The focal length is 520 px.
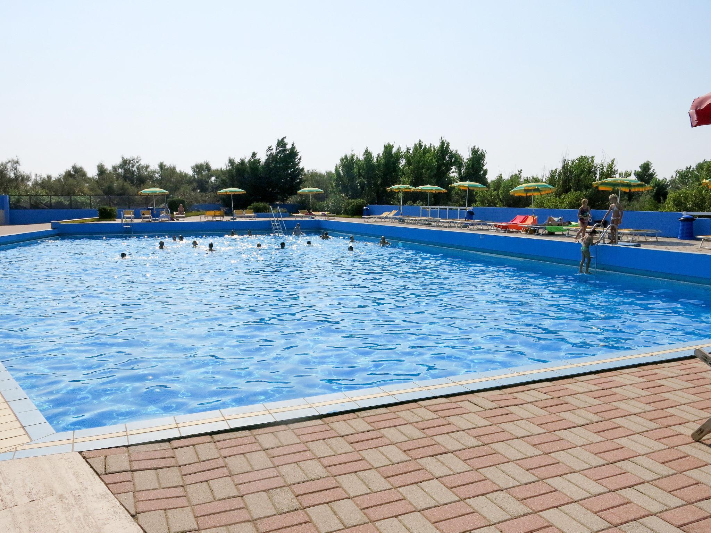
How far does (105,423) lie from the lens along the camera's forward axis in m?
4.75

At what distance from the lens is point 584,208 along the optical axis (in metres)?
15.3

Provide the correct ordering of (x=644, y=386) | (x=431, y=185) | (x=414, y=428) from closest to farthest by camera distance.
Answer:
1. (x=414, y=428)
2. (x=644, y=386)
3. (x=431, y=185)

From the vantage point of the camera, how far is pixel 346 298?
1023 centimetres

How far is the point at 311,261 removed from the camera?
1602cm

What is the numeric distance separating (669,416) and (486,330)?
4167 millimetres

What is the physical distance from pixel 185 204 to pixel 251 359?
115ft

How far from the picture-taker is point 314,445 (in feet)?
10.5

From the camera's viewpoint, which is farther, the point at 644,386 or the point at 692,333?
the point at 692,333

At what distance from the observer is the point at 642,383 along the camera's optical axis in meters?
4.27

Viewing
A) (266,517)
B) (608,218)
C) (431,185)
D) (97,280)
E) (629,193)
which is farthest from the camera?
(431,185)

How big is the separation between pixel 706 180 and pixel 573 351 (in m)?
11.7

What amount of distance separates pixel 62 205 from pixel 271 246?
715 inches

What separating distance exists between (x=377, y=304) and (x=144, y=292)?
16.2ft

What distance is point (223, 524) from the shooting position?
2.40 metres

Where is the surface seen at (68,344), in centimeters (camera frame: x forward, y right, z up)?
(709, -393, -107)

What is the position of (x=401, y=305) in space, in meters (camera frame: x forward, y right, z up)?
(9.52, 0.84, -0.73)

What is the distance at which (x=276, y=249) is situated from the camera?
19453mm

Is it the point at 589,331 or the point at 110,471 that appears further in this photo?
the point at 589,331

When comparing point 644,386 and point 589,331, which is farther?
point 589,331

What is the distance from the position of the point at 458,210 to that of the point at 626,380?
68.0 ft

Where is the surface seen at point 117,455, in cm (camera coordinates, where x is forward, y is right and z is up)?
(304, -140, -111)

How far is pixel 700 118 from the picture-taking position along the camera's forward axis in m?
3.46
